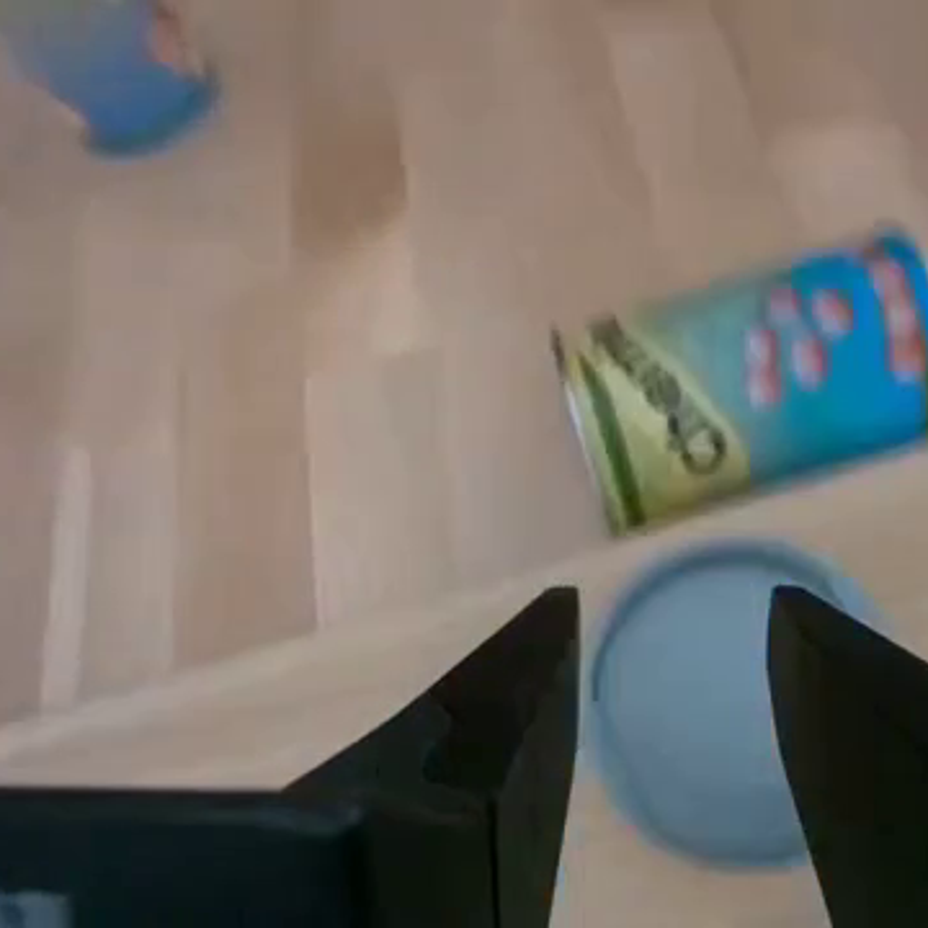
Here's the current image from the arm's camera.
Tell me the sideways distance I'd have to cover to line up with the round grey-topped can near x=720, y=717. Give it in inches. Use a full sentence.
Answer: To line the gripper up with the round grey-topped can near x=720, y=717, it needs to move 0.6 inches to the right.
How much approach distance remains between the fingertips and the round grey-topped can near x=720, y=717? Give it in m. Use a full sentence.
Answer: Only counting the approach direction, the round grey-topped can near x=720, y=717 is forward of the fingertip plane by 0.046 metres.
